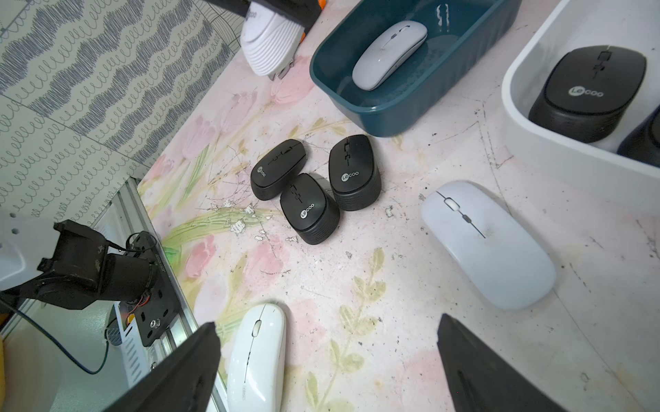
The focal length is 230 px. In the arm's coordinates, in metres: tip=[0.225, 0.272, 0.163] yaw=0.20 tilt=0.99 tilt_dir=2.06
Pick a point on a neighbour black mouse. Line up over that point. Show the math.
Neighbour black mouse: at (310, 209)
Going straight down, the gripper lands at: (390, 330)
Gap right in the picture ≈ -0.072 m
Gap up in the picture ≈ 0.117 m
Picture right, in the arm's axes = (cos(yaw), sin(yaw)) = (cos(0.20), sin(0.20)) = (0.980, 0.199)
Picture up, in the arm's axes = (-sin(yaw), cos(yaw)) = (-0.199, 0.980)
Move = gap right × picture right + gap up × picture up = -0.072 × (0.980, 0.199) + 0.117 × (-0.199, 0.980) = (-0.094, 0.100) m
New position = tip + move = (0.225, 0.272) + (-0.094, 0.100) = (0.131, 0.372) m
Distance to move = √((-0.094)² + 0.100²) = 0.137 m
Lined up to begin with (within 0.02 m)? 0.137 ≥ 0.02, so no
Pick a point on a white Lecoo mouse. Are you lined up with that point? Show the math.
White Lecoo mouse: at (255, 371)
Going straight down, the gripper lands at: (390, 330)
Gap right in the picture ≈ -0.132 m
Gap up in the picture ≈ -0.036 m
Picture right, in the arm's axes = (cos(yaw), sin(yaw)) = (cos(0.20), sin(0.20)) = (0.980, 0.199)
Picture up, in the arm's axes = (-sin(yaw), cos(yaw)) = (-0.199, 0.980)
Move = gap right × picture right + gap up × picture up = -0.132 × (0.980, 0.199) + (-0.036) × (-0.199, 0.980) = (-0.122, -0.062) m
New position = tip + move = (0.225, 0.272) + (-0.122, -0.062) = (0.103, 0.210) m
Distance to move = √((-0.122)² + (-0.062)²) = 0.137 m
Lined up (within 0.02 m)? 0.137 ≥ 0.02, so no
